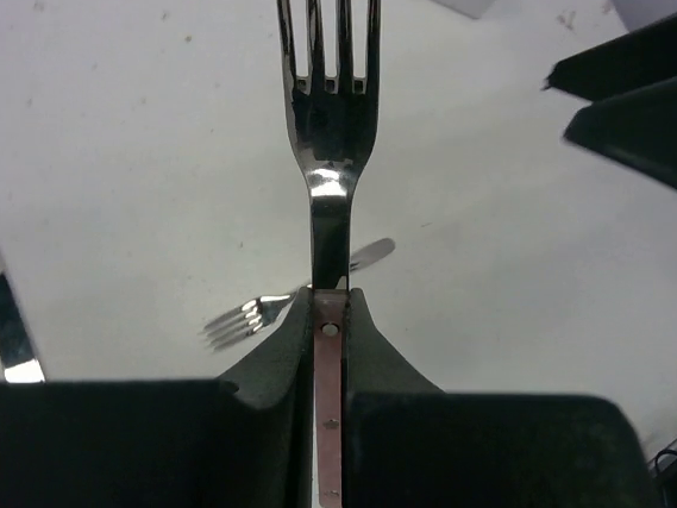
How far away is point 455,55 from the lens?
18.42 inches

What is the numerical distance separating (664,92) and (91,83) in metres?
0.366

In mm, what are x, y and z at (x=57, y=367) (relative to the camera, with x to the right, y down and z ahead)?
(-177, 71, 298)

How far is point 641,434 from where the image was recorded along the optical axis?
0.414m

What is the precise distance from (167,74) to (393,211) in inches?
8.45

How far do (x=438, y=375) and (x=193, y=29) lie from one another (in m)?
0.351

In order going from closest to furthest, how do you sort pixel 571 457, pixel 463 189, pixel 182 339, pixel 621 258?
pixel 571 457 < pixel 182 339 < pixel 463 189 < pixel 621 258

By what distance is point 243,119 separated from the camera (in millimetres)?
380

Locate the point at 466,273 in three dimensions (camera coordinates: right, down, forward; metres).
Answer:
(0.113, 0.017, 0.403)

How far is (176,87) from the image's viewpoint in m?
0.371

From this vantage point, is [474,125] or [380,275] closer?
[380,275]

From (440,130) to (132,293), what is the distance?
0.302 m

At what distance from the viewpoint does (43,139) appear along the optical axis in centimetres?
33.1

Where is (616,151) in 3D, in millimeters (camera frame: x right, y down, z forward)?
(96, -35, 155)

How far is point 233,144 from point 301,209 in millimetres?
75

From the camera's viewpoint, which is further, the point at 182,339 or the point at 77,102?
the point at 77,102

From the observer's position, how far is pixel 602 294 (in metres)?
0.441

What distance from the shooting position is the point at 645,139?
0.494 ft

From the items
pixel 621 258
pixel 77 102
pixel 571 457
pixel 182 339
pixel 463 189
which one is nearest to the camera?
pixel 571 457

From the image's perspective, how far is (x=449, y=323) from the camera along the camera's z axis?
38.5cm

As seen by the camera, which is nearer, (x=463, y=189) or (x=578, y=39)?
(x=463, y=189)

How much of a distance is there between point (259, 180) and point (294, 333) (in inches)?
11.00

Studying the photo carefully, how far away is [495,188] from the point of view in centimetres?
43.7
